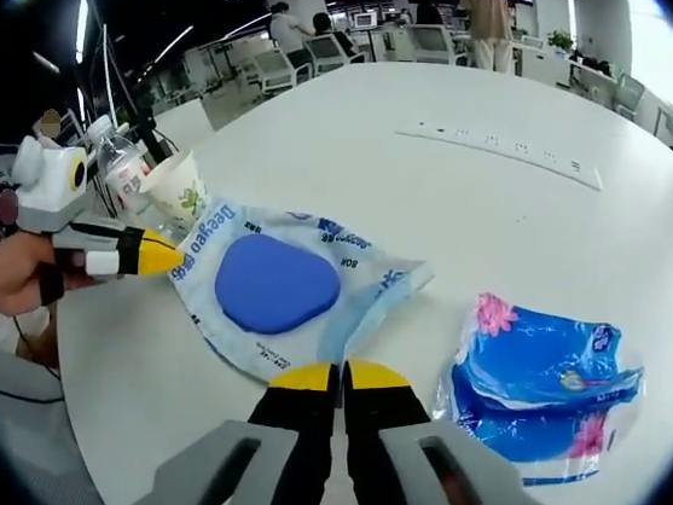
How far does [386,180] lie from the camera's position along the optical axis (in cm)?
24.4

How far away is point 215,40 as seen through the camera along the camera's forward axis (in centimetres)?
344.9

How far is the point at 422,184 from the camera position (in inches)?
9.05

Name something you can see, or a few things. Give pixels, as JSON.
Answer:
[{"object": "blue tissue pack", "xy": [544, 382]}]

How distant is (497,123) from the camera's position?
0.291 m

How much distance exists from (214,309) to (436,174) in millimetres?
236

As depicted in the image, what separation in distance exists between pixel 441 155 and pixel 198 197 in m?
0.269

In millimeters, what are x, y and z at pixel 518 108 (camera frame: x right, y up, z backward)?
(342, 265, -328)

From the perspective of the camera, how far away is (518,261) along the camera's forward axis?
0.154m

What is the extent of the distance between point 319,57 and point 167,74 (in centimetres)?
397.4

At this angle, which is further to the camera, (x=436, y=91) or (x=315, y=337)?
(x=436, y=91)

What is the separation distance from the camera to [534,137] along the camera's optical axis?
25.6 centimetres

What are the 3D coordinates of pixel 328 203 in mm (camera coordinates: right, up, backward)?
(-8, 46, -239)

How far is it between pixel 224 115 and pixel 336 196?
4255 millimetres

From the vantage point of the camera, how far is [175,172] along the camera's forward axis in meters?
0.198

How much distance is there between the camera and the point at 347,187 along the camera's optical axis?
0.817ft

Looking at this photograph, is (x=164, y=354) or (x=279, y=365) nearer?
(x=279, y=365)
